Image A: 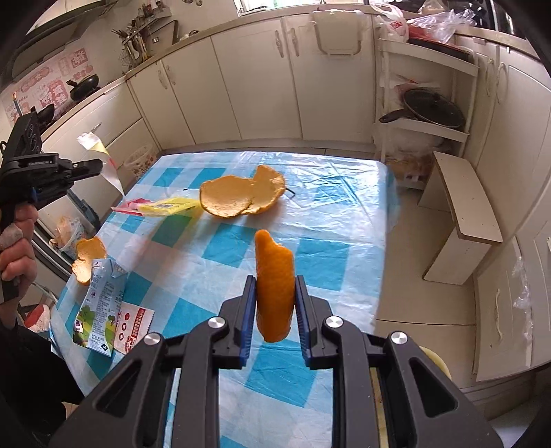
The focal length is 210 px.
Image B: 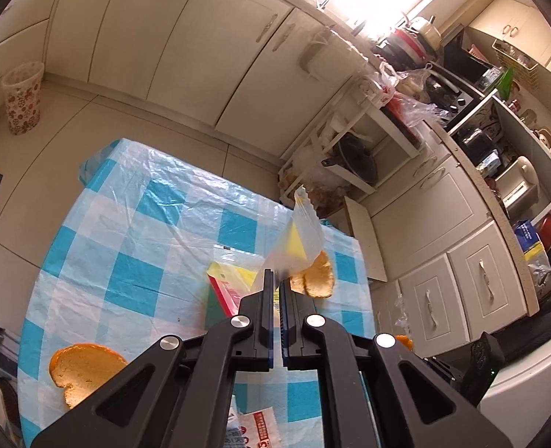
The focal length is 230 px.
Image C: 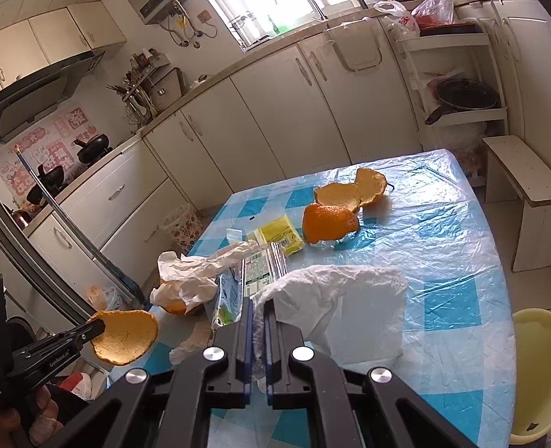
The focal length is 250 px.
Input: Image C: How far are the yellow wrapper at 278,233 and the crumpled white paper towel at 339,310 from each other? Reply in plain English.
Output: Straight-line distance, the yellow wrapper at 278,233 to the crumpled white paper towel at 339,310: 0.243 m.
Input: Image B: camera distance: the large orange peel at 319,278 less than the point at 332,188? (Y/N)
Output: Y
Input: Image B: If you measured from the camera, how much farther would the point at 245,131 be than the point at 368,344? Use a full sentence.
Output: The point at 245,131 is farther from the camera than the point at 368,344 by 0.918 m.
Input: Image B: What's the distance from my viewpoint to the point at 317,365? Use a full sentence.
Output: Seen from the camera, the point at 317,365 lies at a depth of 0.068 m.
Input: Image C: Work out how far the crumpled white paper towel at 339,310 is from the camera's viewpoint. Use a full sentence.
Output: From where the picture was taken, the crumpled white paper towel at 339,310 is about 0.134 m away.
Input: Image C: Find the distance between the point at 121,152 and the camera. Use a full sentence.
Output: The distance between the lens and the point at 121,152 is 1.232 m.
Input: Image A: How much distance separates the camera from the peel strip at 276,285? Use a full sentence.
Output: Along the camera's viewing axis, the peel strip at 276,285 is 0.102 m out.
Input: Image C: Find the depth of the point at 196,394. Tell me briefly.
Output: The point at 196,394 is at a depth of 0.057 m.
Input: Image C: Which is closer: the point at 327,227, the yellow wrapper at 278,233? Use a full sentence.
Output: When the point at 327,227 and the yellow wrapper at 278,233 are compared by distance to the camera, the closer is the point at 327,227.
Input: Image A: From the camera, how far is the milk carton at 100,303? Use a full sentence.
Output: Measured from the camera, the milk carton at 100,303 is 0.182 m away.
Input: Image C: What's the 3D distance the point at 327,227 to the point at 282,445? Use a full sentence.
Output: The estimated distance from the point at 282,445 to the point at 327,227 is 0.253 m.
